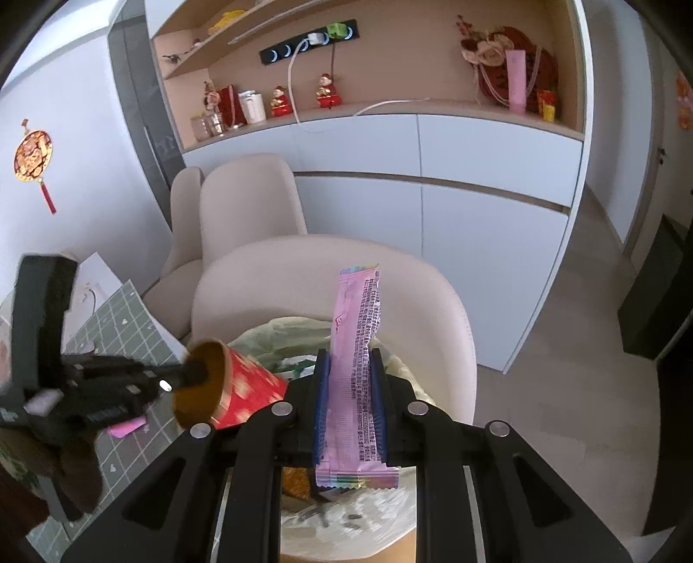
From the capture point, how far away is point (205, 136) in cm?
110.9

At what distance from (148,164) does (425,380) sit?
2159 mm

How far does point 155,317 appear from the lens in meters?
0.960

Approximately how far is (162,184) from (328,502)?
206.3 centimetres

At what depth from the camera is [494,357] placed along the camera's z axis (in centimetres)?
96.2

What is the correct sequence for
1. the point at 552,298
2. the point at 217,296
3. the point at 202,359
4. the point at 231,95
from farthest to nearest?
the point at 552,298
the point at 231,95
the point at 217,296
the point at 202,359

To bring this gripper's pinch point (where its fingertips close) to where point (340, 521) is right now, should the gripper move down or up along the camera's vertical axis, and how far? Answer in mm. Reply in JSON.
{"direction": "down", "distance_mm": 118}

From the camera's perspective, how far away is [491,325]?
2.846 feet

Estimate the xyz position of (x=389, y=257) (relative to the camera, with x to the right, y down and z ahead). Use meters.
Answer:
(0.042, -0.033, 0.257)

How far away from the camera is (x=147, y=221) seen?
171.0 centimetres

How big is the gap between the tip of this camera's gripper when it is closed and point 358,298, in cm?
3.6

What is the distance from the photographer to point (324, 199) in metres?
0.881

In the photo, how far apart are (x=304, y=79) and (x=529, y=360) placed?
1.561 meters

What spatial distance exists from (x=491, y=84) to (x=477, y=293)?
0.697 meters

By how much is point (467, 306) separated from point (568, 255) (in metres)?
1.271

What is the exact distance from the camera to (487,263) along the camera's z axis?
718mm

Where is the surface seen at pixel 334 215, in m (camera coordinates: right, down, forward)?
(-0.044, -0.267, 0.908)

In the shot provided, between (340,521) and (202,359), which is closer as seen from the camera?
(340,521)

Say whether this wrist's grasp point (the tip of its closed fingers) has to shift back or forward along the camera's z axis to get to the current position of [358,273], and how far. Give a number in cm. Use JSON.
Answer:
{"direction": "forward", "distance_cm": 2.6}

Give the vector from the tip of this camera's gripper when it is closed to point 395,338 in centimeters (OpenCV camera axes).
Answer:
(4.8, 1.1, 13.5)

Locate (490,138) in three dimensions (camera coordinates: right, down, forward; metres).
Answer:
(0.334, -0.356, 0.484)

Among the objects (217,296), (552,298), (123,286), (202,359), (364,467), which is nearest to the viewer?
(364,467)

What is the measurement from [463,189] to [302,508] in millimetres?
713

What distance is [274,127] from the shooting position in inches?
29.87

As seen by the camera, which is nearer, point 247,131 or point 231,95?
point 247,131

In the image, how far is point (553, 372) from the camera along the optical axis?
902 millimetres

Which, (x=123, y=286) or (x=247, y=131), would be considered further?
(x=247, y=131)
